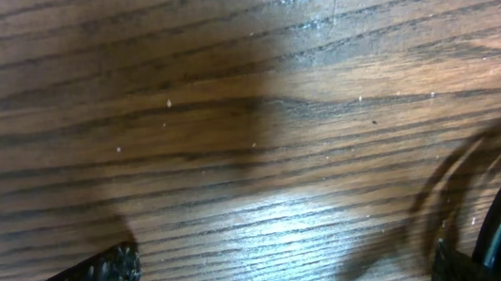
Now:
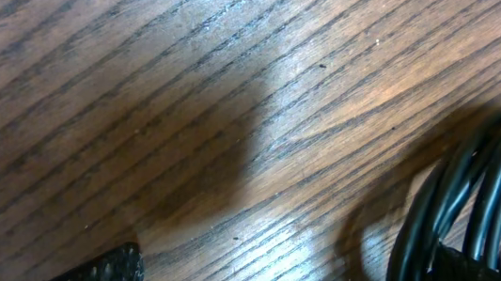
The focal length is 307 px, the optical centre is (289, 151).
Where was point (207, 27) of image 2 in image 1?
out of view
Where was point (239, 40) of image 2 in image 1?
out of view
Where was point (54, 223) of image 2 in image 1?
[225, 14]
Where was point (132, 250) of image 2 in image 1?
on the gripper
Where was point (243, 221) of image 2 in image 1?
[389, 107]
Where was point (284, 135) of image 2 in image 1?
[470, 34]
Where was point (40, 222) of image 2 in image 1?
[213, 6]
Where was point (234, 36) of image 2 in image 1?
out of view
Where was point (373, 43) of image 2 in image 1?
out of view
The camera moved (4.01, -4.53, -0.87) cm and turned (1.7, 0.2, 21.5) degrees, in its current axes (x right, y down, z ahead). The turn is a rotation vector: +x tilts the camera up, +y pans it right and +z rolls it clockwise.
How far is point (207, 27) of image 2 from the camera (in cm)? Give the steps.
In image 1: out of view, so can't triangulate
Depth by eye ≈ 8.8 cm
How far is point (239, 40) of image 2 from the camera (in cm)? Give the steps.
In image 1: out of view, so can't triangulate
Depth by eye ≈ 9.1 cm
